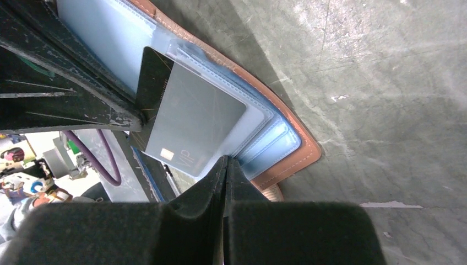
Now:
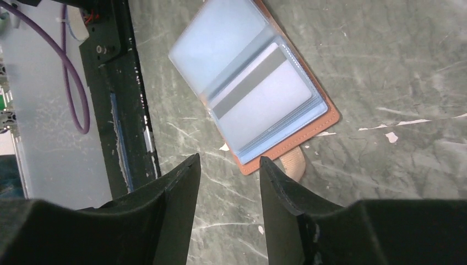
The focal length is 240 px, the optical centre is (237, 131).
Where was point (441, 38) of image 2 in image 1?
out of view
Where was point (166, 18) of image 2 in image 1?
hidden
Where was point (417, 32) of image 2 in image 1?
out of view
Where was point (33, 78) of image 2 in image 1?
hidden
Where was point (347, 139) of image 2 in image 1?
[455, 222]
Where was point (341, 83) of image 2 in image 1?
[414, 109]
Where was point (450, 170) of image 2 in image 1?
out of view
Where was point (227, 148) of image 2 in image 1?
hidden
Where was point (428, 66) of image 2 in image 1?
out of view
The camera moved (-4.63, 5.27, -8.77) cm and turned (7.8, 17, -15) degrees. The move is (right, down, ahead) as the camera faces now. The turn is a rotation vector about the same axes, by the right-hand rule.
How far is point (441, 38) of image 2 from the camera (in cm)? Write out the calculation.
In image 1: out of view, so can't triangulate
Estimated depth ~ 14.5 cm
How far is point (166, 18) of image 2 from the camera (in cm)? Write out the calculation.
In image 1: hidden, so can't triangulate
Estimated depth ~ 26.9 cm
